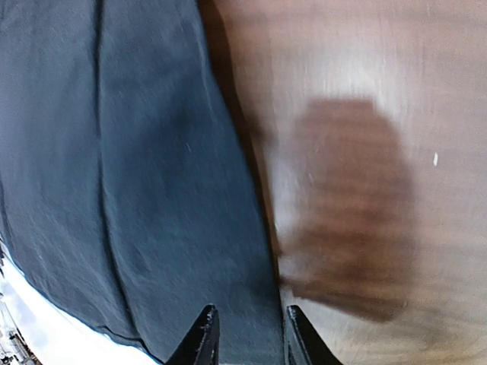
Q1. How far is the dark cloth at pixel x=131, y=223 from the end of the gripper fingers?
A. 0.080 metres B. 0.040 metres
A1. A.

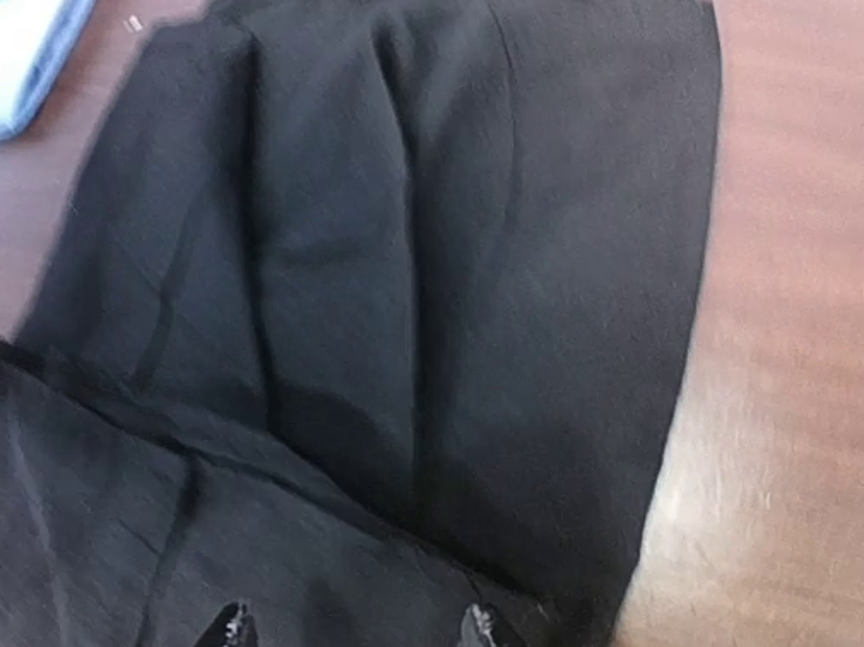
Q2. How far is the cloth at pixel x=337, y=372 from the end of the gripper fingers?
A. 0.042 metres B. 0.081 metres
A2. B.

